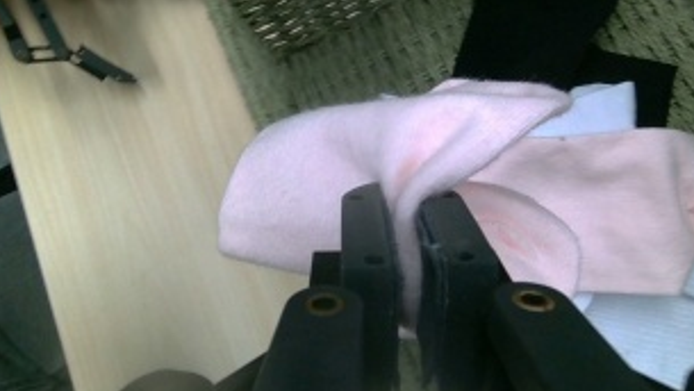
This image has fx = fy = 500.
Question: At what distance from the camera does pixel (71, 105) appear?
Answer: Depth: 36.4 cm.

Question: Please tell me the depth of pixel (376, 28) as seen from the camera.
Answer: It's roughly 32.0 cm from the lens.

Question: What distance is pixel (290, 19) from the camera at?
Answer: Depth: 29.0 cm.

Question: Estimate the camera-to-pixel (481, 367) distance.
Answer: That's 8.1 cm.

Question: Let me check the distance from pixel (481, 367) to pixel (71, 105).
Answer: approx 37.3 cm

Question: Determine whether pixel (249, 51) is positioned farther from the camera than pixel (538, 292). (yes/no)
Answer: yes

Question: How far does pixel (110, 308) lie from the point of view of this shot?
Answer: 32.6 cm.

